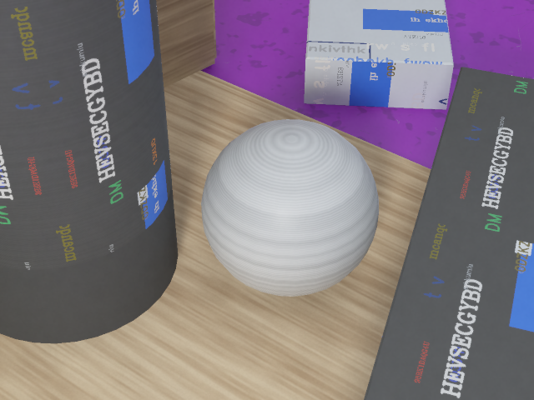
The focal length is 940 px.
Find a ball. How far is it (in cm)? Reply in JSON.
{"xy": [289, 207], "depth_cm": 32.1}
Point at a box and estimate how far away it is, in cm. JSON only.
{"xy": [378, 53], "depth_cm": 44.5}
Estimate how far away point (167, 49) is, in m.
0.46
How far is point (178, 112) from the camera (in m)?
0.45
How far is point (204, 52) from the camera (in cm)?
47.5
